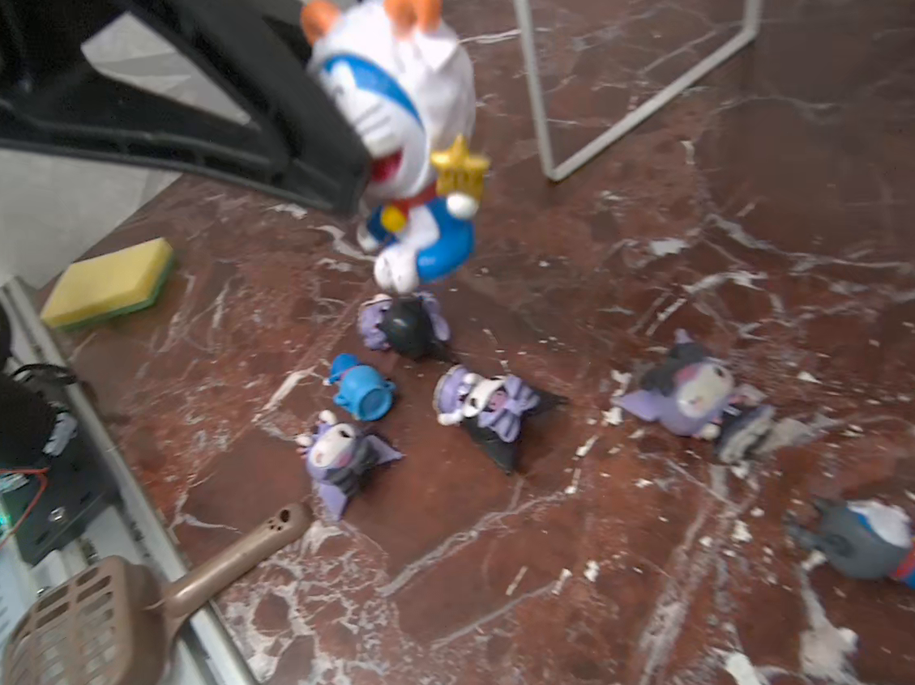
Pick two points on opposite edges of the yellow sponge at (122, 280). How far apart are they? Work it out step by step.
Physical size ≈ 12.7 cm
Edge pixels: (45, 304), (168, 267)
Apparent size = √((168 − 45)² + (304 − 267)²) = 128 px
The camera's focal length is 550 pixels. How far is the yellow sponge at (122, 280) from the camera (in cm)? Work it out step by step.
Distance = focal length × physical size / apparent size = 550 × 12.7 / 128 = 54.6 cm
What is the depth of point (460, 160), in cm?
9.2
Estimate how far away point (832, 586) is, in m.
0.224
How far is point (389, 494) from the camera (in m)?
0.314
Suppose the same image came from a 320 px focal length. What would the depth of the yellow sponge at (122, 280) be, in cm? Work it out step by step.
Distance = focal length × physical size / apparent size = 320 × 12.7 / 128 = 31.8 cm
